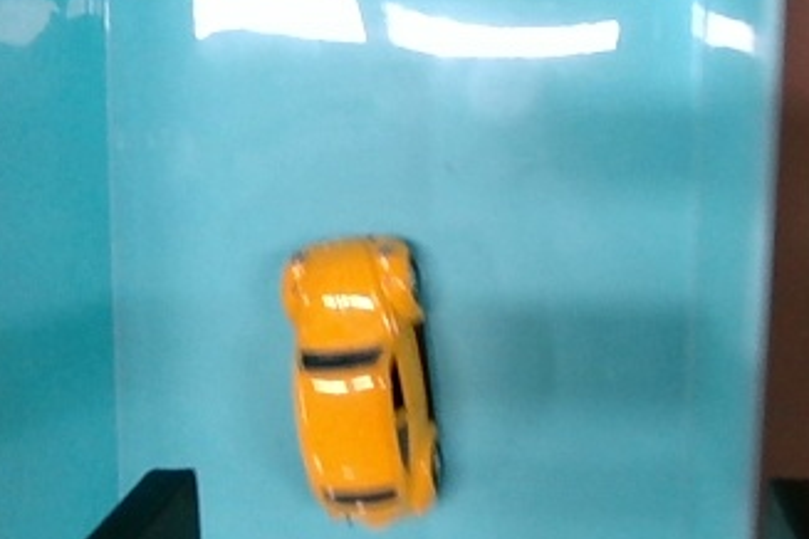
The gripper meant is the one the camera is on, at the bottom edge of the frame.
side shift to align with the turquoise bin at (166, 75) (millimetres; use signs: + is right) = -133
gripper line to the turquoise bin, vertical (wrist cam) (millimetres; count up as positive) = 81
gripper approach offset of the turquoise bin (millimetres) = 204
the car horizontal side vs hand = left
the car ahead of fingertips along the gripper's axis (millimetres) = 159
